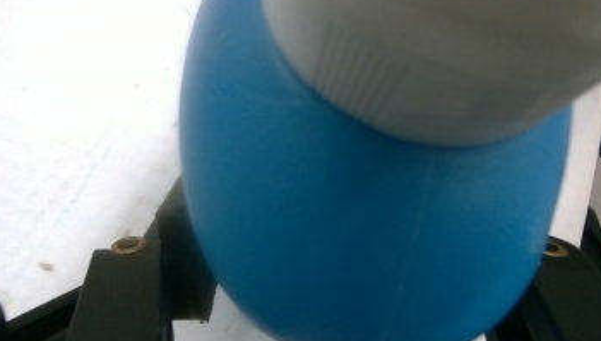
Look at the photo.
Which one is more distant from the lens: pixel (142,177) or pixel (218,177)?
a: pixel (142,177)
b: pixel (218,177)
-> a
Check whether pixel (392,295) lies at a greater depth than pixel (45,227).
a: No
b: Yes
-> a
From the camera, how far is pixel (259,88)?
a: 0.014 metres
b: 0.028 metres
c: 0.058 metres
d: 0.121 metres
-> c
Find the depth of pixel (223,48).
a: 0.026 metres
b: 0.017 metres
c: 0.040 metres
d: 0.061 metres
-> d
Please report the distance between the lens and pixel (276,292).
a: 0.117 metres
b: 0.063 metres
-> b
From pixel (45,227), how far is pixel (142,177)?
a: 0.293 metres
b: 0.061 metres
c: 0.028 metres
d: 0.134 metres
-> b
